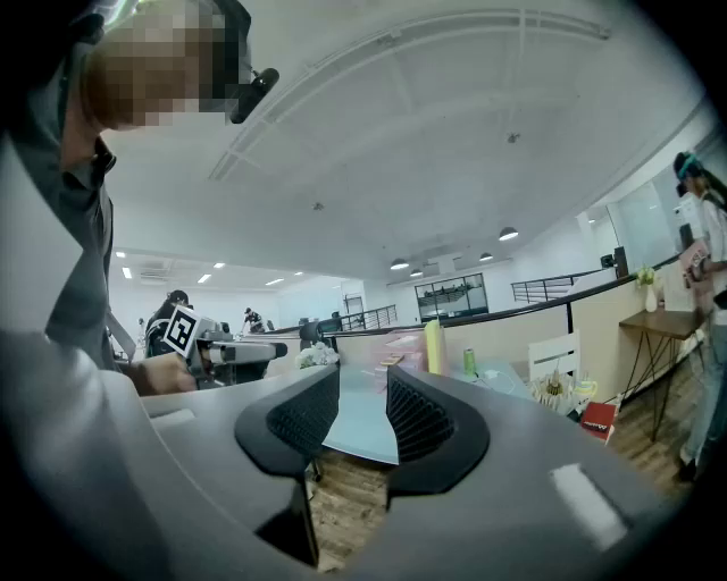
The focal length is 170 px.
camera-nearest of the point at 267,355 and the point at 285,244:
the point at 267,355
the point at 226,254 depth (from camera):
2.3m
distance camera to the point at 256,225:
2.6m
